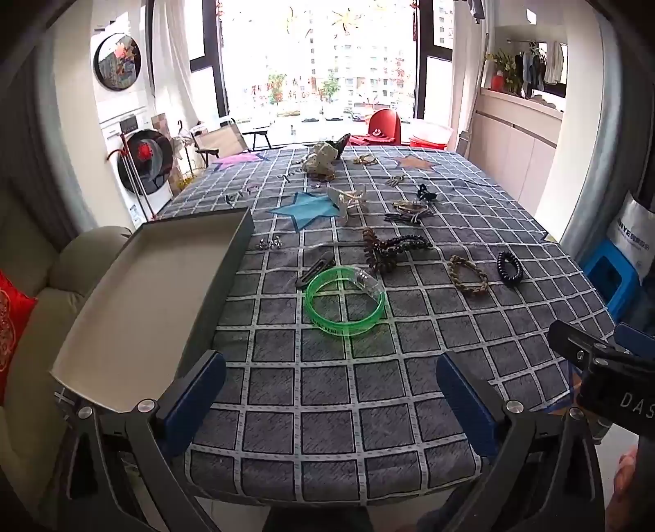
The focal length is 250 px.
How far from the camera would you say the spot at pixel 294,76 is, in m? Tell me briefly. The distance from the camera to the spot at pixel 294,76 is 1.633 metres.
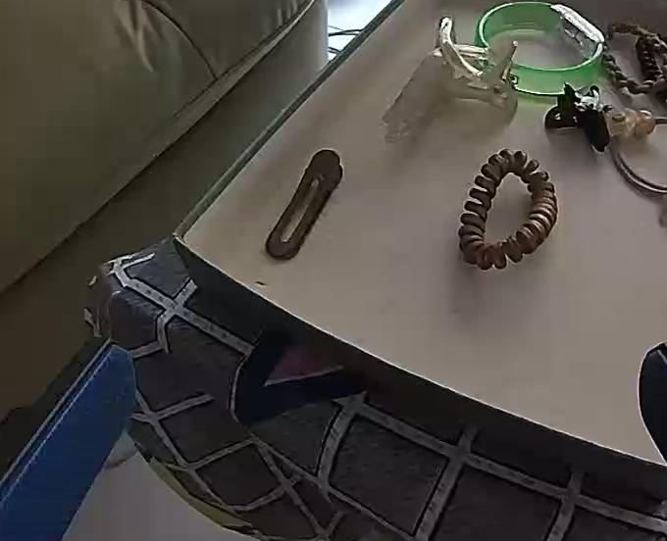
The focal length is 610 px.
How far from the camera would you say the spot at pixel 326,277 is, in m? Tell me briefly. The distance from the camera to the spot at pixel 326,277 is 0.255 metres.
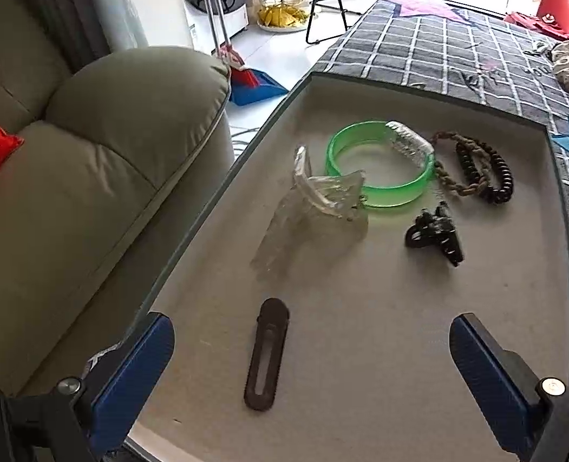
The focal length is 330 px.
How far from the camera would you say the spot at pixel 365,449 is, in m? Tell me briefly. The distance from the camera to the spot at pixel 365,449 is 0.130 metres.
